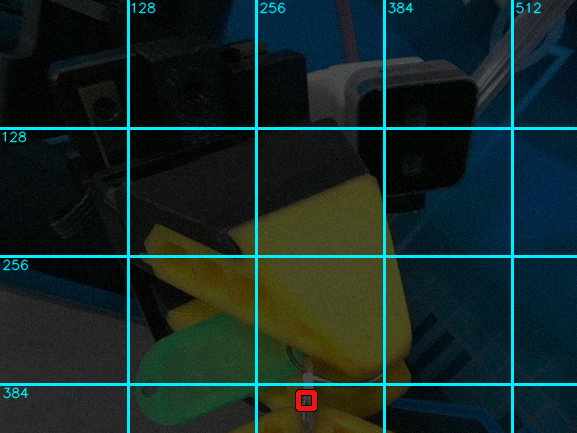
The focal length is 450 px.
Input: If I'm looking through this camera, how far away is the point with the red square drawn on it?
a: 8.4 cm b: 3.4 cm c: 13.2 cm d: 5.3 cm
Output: a
